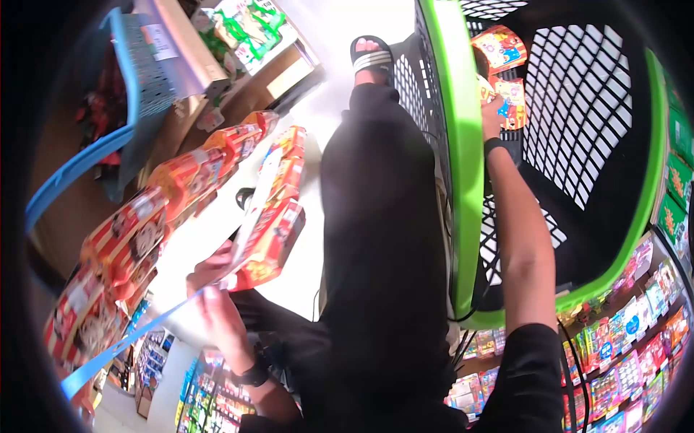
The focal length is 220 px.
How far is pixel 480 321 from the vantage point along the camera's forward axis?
0.267m

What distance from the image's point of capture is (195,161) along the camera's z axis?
228mm

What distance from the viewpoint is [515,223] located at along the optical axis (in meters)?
0.230

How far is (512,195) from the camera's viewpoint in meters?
0.244

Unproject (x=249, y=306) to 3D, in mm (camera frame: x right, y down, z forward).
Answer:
(-286, 191, 457)

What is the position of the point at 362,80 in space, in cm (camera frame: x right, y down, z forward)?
(-1.7, -36.8, 46.9)

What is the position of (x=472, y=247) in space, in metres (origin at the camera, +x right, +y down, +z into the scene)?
(0.100, 0.019, 0.197)

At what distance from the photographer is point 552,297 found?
168 millimetres

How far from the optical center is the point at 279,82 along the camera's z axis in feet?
1.440

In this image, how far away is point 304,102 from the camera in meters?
0.589

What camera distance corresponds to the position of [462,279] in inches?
8.78

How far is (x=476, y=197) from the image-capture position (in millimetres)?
164
